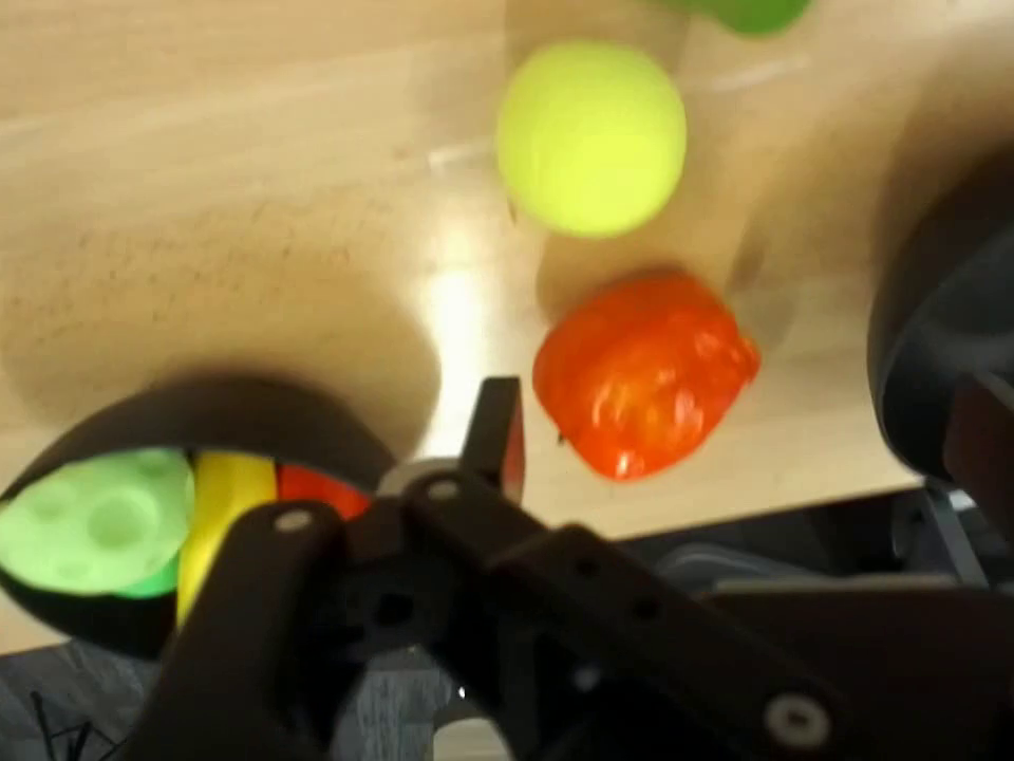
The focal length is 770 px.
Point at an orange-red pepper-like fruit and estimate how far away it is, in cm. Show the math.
Location: (646, 363)
Edge pixels: (561, 433), (728, 311)
Span in pixels = √((728 − 561)² + (433 − 311)²) = 207 px
Real span ≈ 7.8 cm
Distance = focal length × real span / span in pixels = 770 × 7.8 / 207 = 29.0 cm
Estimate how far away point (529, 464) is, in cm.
39.5
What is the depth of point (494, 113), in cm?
26.6
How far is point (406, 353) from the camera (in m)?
0.336
